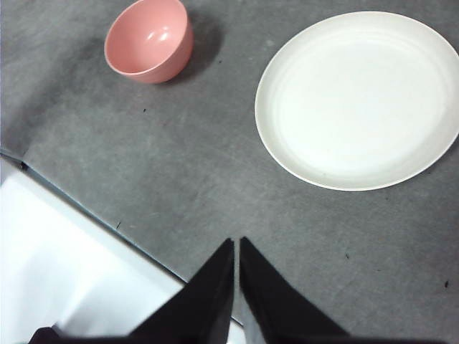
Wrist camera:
Best lateral move for the gripper to clear the bowl at (148, 41): right.
To line up with the gripper, the white plate at (357, 99) should be shifted sideways, as seen in the image, to the left.
